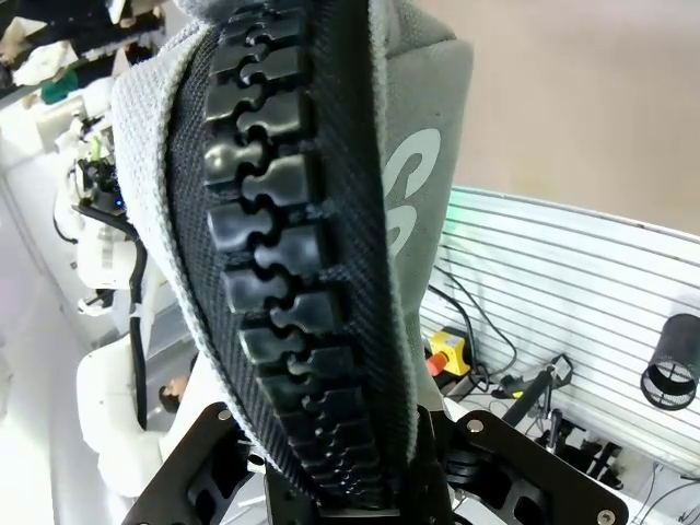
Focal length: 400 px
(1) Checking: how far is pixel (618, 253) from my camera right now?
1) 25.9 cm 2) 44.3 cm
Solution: 2
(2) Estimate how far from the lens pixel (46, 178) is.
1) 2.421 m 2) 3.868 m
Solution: 2
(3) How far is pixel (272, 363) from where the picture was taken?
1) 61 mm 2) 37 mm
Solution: 1
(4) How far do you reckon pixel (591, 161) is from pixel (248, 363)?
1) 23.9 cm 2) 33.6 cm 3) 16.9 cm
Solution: 2
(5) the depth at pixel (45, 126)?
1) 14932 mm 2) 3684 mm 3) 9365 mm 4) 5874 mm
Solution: 2
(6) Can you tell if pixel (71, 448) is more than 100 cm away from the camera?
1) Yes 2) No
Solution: 1
